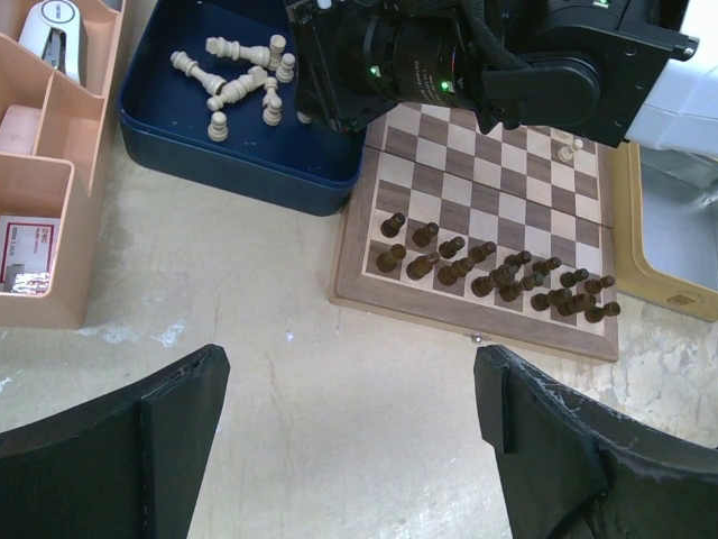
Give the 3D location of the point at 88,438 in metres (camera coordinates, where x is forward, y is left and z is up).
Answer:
(0.078, 0.043, -0.027)

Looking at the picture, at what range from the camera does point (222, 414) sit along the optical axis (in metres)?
0.36

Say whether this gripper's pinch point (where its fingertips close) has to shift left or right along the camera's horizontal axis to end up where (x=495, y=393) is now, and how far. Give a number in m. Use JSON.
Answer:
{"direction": "right", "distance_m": 0.038}

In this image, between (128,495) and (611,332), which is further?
(611,332)

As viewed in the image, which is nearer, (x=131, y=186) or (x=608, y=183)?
(x=131, y=186)

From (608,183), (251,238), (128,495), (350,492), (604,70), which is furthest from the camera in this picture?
(608,183)

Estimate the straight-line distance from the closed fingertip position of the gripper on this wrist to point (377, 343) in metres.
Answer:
0.27

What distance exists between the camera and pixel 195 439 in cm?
12.2

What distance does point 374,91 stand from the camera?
0.33m

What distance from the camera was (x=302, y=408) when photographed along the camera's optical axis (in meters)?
0.38

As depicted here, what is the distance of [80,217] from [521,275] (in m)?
0.36

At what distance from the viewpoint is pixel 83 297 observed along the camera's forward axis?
344mm

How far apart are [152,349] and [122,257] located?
74 millimetres

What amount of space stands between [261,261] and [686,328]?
1.564ft

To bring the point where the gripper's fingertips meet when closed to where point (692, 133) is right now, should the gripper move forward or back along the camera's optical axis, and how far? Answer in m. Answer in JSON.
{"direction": "forward", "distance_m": 0.075}

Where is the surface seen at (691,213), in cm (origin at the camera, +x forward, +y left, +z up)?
(58.8, -42.3, 7.1)

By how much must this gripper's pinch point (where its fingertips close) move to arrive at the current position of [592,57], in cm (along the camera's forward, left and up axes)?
(6.7, -10.8, 12.3)

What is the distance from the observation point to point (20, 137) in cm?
32.4

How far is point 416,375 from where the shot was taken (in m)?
0.41

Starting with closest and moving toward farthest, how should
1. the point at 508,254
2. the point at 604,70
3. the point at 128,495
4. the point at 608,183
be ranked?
the point at 128,495, the point at 604,70, the point at 508,254, the point at 608,183

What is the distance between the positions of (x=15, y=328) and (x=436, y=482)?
0.33 metres

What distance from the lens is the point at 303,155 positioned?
1.444ft

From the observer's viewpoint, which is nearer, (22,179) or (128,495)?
(128,495)

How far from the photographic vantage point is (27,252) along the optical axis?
1.093 ft

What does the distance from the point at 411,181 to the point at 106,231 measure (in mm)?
254

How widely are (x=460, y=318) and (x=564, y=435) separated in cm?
33.7

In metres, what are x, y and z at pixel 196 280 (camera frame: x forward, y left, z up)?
(0.381, 0.126, -0.008)
